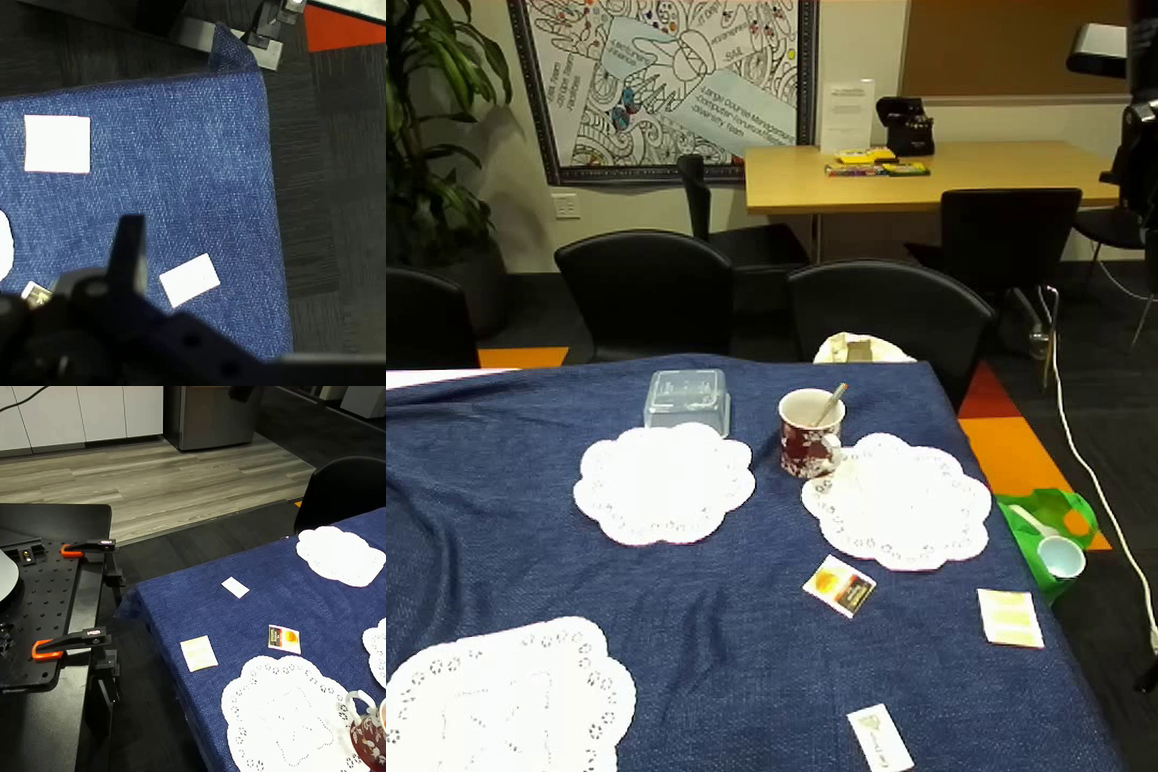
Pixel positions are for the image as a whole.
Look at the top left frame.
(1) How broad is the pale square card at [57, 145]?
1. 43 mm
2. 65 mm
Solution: 2
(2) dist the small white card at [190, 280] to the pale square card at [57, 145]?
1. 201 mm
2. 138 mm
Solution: 1
